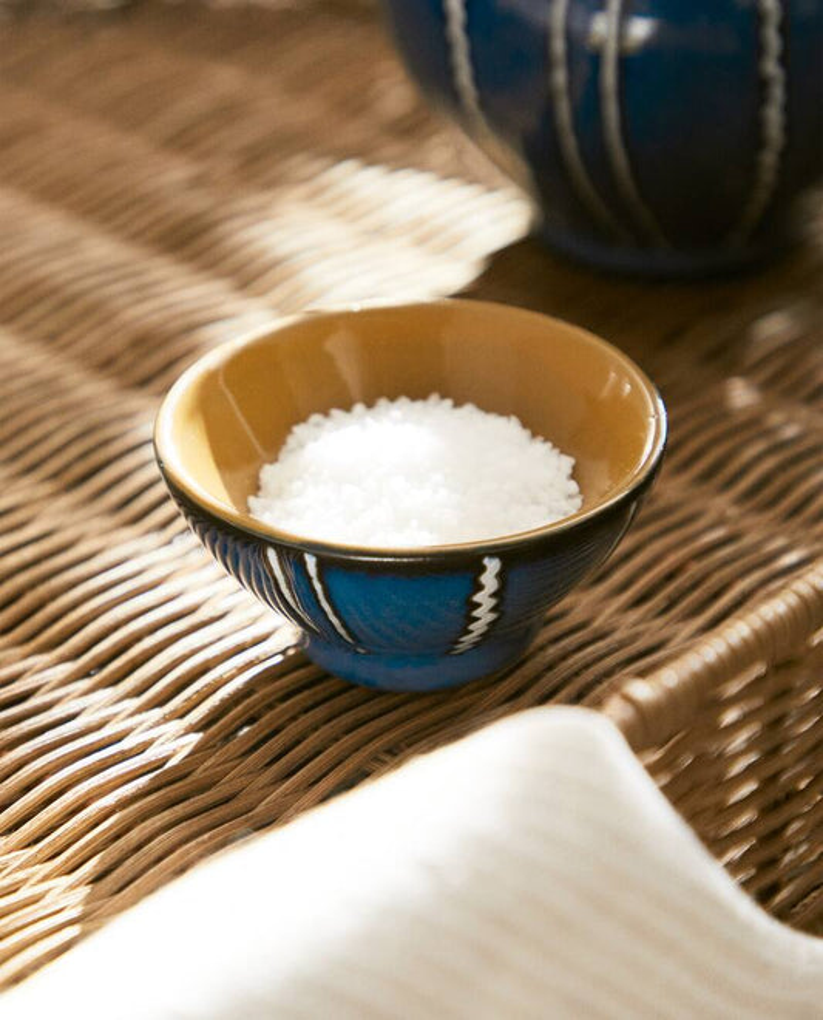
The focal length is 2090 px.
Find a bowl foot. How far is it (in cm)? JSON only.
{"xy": [416, 665], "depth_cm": 37.1}
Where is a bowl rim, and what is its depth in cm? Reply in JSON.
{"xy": [394, 554], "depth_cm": 33.9}
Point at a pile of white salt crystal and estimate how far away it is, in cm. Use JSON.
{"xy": [413, 475], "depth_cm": 37.4}
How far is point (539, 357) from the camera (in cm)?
39.9
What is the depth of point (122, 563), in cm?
41.5
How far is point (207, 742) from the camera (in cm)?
37.4
